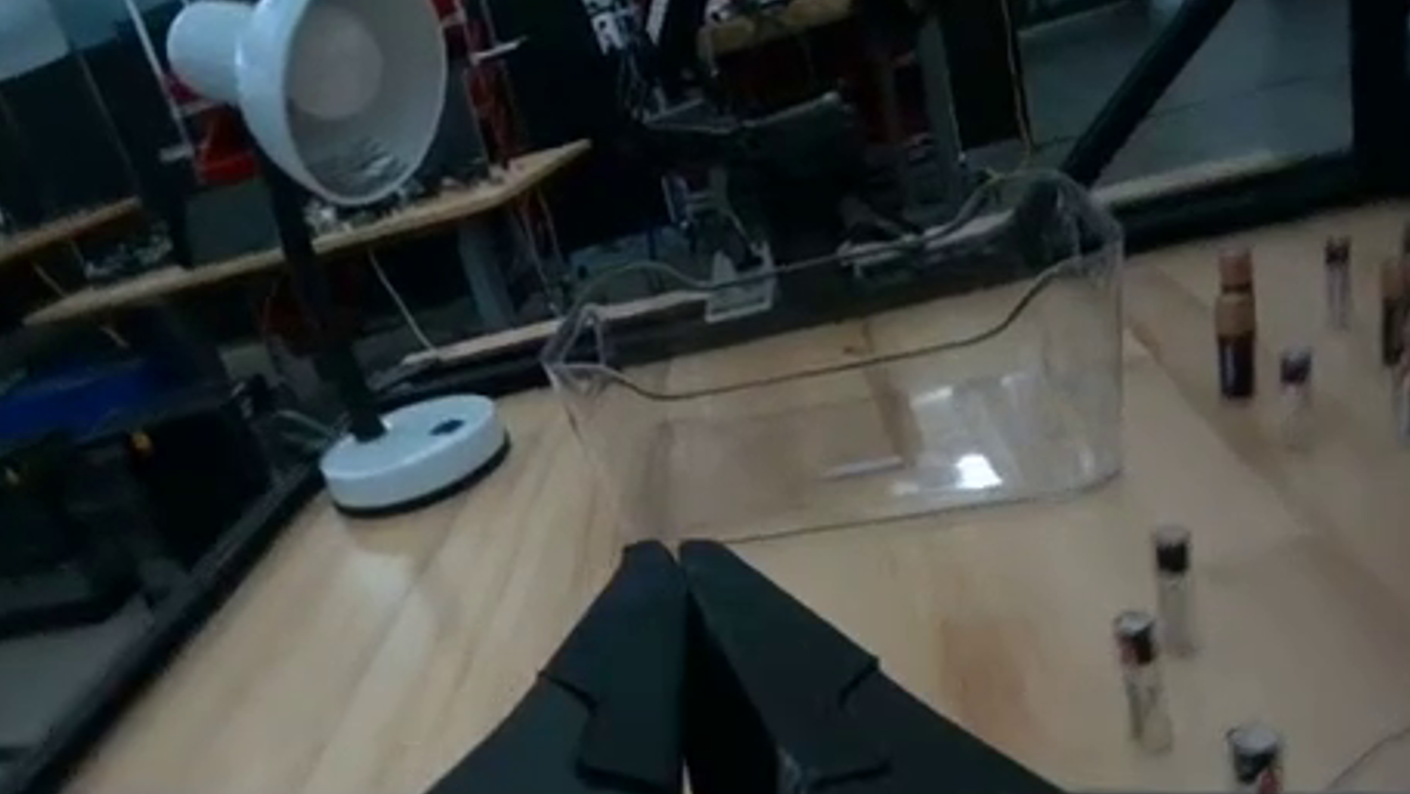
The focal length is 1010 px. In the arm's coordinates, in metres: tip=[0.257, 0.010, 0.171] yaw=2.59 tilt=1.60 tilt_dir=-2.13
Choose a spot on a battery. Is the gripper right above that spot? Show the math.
Battery: pixel (1253, 736)
Going straight down, the gripper lands: below the image
Error right in the image ≈ 0.125 m
Error up in the image ≈ 0.104 m
Image right, in the arm's axes = (cos(yaw), sin(yaw)) = (cos(2.59), sin(2.59)) = (-0.852, 0.524)
Image up, in the arm's axes = (-sin(yaw), cos(yaw)) = (-0.524, -0.852)
Move = error right × image right + error up × image up = 0.125 × (-0.852, 0.524) + 0.104 × (-0.524, -0.852) = (-0.161, -0.023) m
Goal = tip + move = (0.257, 0.010) + (-0.161, -0.023) = (0.096, -0.013) m
Distance to move = √((-0.161)² + (-0.023)²) = 0.163 m
Lined up (within 0.02 m)? 0.163 ≥ 0.02, so no
